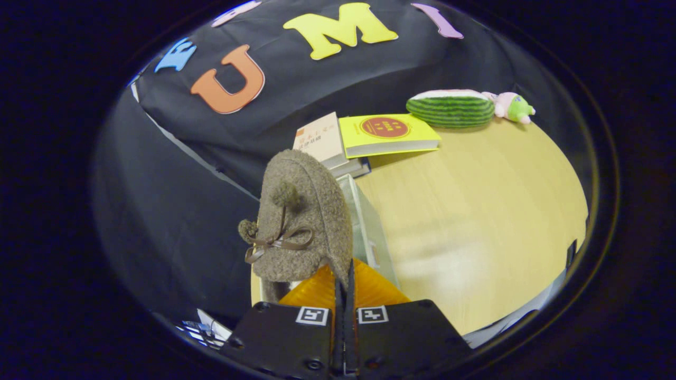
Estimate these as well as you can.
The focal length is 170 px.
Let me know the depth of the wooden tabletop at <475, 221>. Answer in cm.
About 28.9 cm.

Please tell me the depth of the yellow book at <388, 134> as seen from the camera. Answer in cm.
About 41.6 cm.

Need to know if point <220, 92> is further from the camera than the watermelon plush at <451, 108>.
Yes.

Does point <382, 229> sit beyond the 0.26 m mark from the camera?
Yes.

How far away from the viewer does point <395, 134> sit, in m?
About 0.414 m.

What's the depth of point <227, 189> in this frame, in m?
About 0.745 m.

